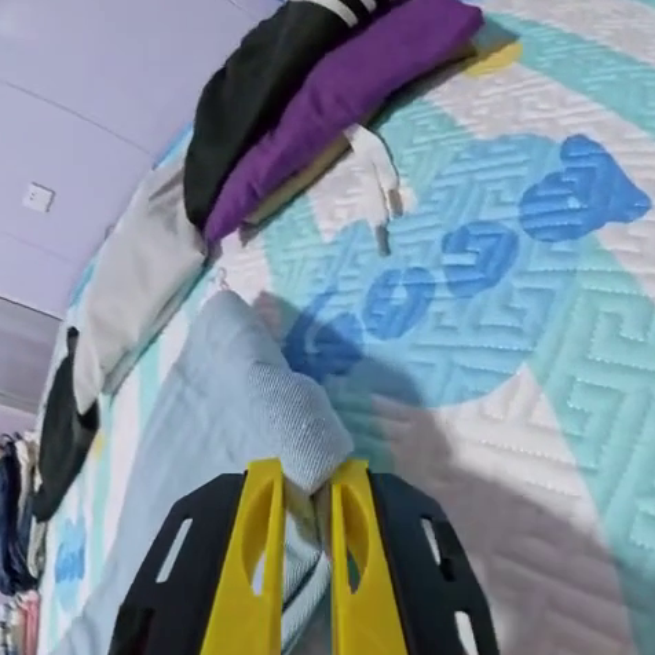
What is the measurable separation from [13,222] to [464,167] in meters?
1.55

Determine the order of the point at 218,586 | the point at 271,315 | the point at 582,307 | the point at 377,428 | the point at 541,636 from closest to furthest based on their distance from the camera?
1. the point at 218,586
2. the point at 541,636
3. the point at 582,307
4. the point at 377,428
5. the point at 271,315

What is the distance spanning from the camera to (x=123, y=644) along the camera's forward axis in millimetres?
48

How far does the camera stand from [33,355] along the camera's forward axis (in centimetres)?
160.7

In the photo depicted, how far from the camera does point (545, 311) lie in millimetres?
155

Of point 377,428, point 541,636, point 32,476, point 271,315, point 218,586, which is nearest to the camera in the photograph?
point 218,586

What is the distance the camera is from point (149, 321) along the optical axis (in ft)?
1.47

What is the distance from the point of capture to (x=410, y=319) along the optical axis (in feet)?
0.67

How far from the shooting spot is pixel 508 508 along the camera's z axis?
124mm

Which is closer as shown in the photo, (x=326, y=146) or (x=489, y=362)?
(x=489, y=362)

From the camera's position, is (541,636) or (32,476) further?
(32,476)

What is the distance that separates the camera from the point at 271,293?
31.3cm

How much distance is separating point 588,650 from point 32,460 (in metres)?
1.00

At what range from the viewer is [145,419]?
0.40 meters

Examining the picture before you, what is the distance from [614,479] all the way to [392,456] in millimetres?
95

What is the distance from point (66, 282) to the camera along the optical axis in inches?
55.20

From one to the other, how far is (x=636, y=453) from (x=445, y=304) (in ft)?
0.37

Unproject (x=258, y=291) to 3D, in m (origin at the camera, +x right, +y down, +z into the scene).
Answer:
(-0.057, -0.032, 0.329)

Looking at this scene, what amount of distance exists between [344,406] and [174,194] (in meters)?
0.41

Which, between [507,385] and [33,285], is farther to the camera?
[33,285]

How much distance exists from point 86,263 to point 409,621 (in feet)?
5.42

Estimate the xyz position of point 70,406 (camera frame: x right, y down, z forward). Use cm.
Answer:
(-46.3, 11.2, 60.3)

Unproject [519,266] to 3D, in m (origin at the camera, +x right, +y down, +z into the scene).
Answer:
(0.089, -0.033, 0.176)
